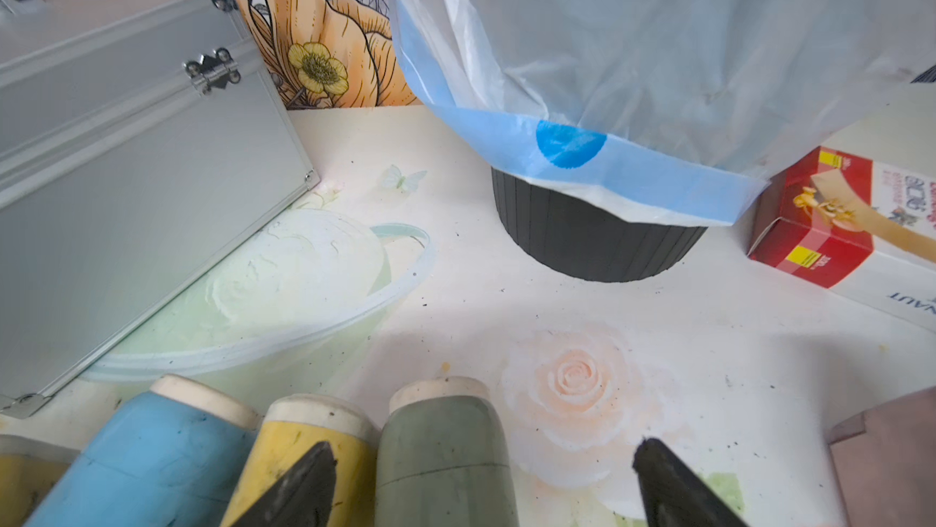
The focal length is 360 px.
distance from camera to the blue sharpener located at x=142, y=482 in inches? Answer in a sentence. Seen from the camera, the blue sharpener located at x=142, y=482 lies at a depth of 5.5 in.
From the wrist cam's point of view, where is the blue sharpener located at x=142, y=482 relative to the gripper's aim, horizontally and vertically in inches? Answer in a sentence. For a straight-on approach to the blue sharpener located at x=142, y=482, shift the end effector 5.3 in to the left and 1.9 in down.
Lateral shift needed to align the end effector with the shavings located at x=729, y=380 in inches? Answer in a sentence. The left/right gap between the gripper fingers and the shavings located at x=729, y=380 measures 6.2 in to the right.
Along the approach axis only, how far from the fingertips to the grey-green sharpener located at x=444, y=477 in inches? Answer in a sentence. The forward distance from the fingertips along the gripper's pointing direction to the grey-green sharpener located at x=444, y=477 is 0.9 in.
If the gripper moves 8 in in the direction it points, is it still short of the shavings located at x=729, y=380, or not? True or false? false
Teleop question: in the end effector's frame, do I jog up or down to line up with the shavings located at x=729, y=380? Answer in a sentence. In the gripper's frame, the vertical direction toward the shavings located at x=729, y=380 is down.
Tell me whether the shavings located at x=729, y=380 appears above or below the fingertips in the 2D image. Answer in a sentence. The shavings located at x=729, y=380 appears above the fingertips in the 2D image.
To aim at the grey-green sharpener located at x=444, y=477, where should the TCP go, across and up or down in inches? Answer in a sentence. Lining up the fingers on the grey-green sharpener located at x=444, y=477 means moving them 0.7 in to the left and 1.6 in down.
